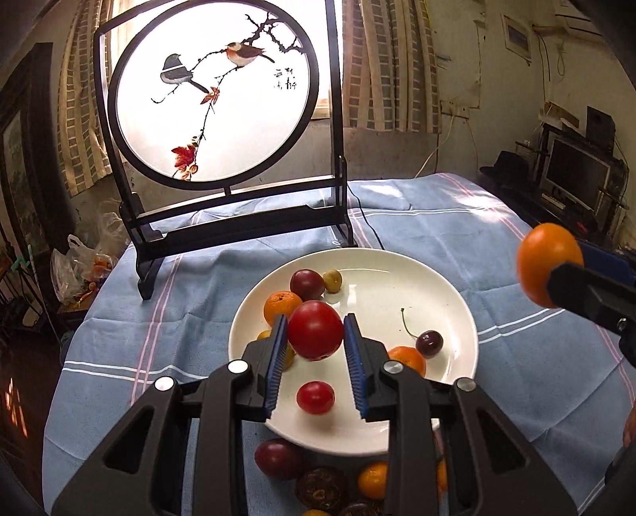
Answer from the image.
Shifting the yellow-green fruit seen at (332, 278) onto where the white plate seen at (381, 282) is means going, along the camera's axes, 65 mm right, 6 mm down and 12 mm forward.
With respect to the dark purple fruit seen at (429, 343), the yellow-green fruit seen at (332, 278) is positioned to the left in the frame.
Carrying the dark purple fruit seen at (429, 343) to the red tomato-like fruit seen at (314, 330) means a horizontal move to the left in the frame.
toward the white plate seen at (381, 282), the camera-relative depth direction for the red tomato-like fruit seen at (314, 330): farther
